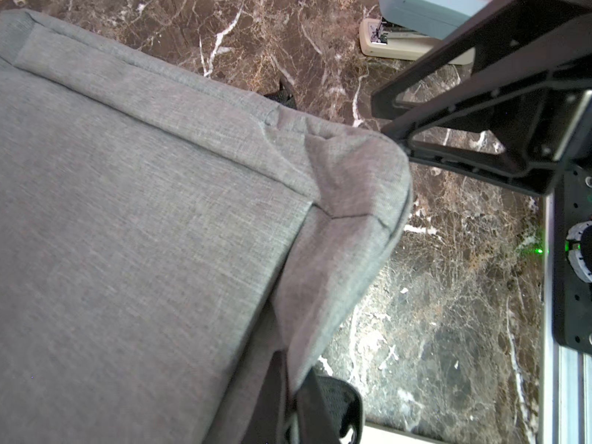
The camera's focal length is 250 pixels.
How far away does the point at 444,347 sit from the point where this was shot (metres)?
0.249 m
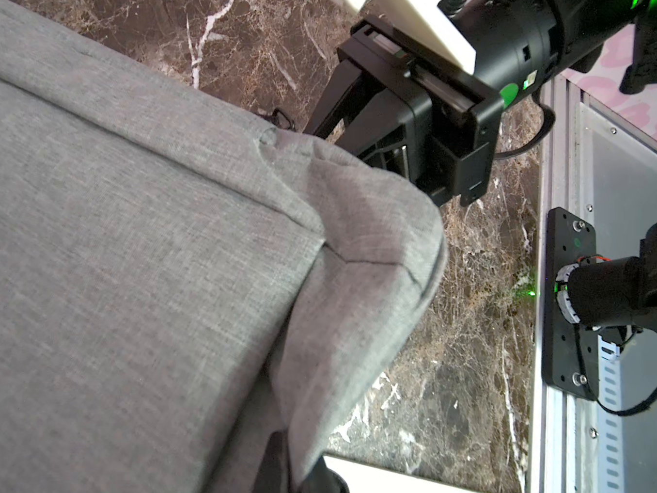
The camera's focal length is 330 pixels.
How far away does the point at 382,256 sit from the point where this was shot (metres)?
0.095 m
